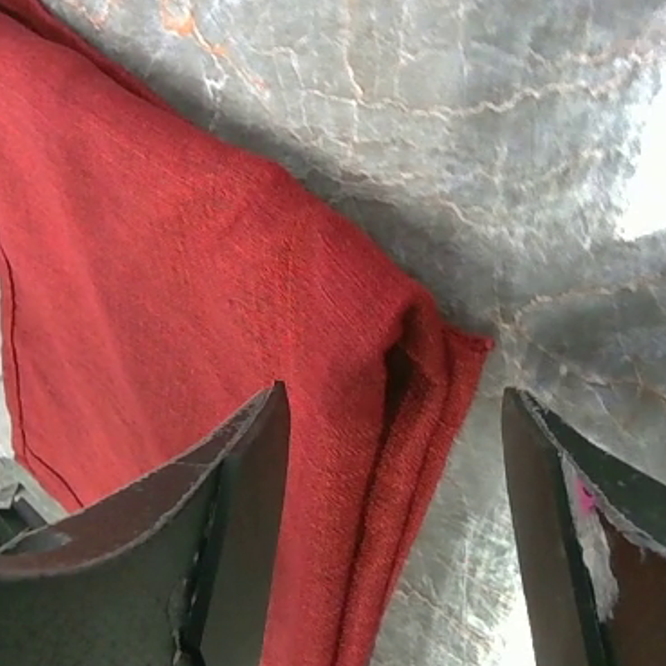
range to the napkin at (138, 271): 23.4 centimetres
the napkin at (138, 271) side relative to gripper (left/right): Left
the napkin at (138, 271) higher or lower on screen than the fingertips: Higher
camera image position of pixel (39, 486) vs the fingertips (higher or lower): Lower
